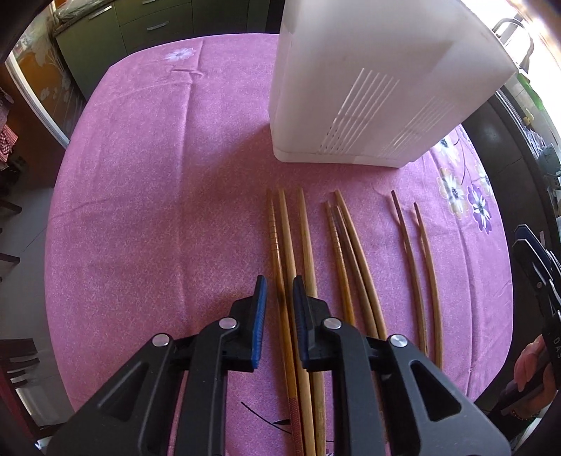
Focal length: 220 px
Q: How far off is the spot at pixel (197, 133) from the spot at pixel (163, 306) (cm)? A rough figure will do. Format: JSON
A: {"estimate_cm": 14}
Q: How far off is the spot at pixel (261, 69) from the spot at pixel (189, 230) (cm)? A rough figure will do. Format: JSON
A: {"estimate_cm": 20}
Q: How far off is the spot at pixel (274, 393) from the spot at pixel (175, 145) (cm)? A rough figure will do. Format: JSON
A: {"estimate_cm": 20}
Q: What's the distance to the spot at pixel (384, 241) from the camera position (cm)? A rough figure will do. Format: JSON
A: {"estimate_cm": 16}
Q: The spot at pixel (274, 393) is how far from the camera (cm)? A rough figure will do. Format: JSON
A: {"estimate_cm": 12}
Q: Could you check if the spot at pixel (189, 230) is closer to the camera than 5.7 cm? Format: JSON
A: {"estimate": false}
